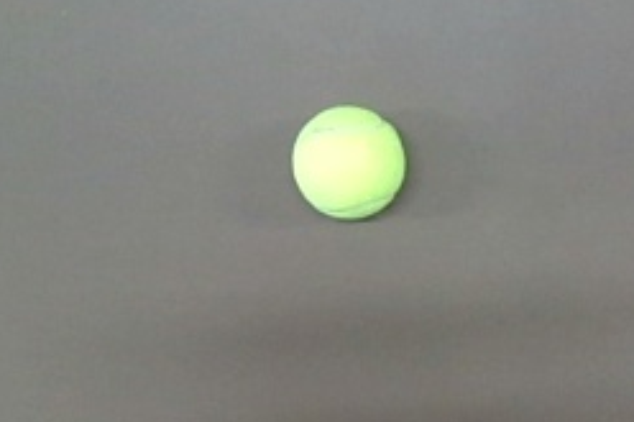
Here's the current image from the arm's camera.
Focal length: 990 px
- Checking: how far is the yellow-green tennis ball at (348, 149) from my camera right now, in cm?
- Approx. 57 cm
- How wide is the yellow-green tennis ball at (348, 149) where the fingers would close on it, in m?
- Approx. 0.07 m
